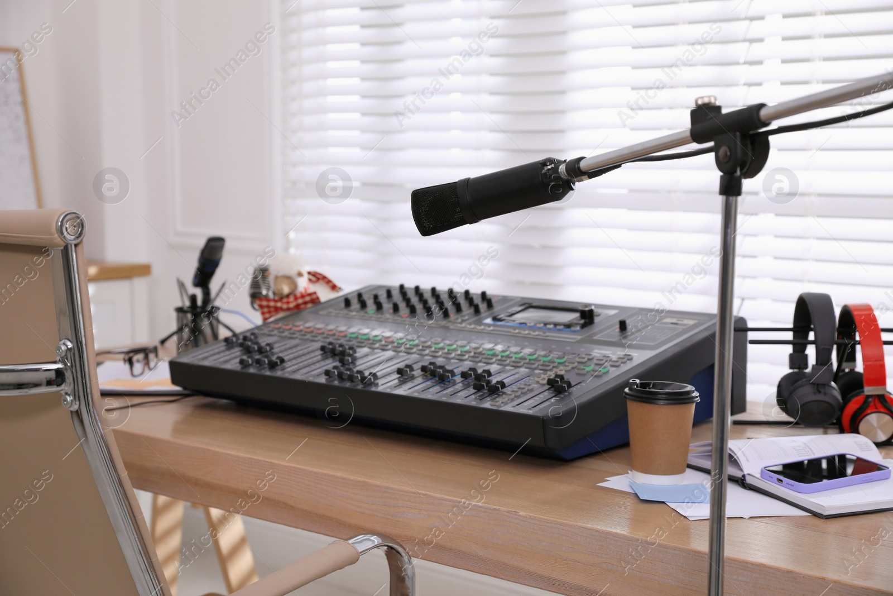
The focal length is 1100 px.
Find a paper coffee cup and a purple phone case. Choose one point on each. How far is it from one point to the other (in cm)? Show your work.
Paper coffee cup: pixel (659, 429), depth ≈ 124.9 cm
Purple phone case: pixel (825, 482), depth ≈ 122.8 cm
Difference in the image plane ≈ 19.0 cm
Depth difference = 124.9 - 122.8 = 2.1 cm
Straight-line distance = sqrt(difference in the image plane^2 + depth difference^2) = sqrt(19.0^2 + 2.1^2) = 19.1 cm
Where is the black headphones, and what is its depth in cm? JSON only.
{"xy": [820, 380], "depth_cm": 146.6}
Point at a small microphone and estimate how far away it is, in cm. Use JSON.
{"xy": [489, 195], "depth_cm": 112.2}
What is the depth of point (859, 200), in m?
1.982
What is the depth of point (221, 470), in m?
1.416
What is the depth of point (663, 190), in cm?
217.6
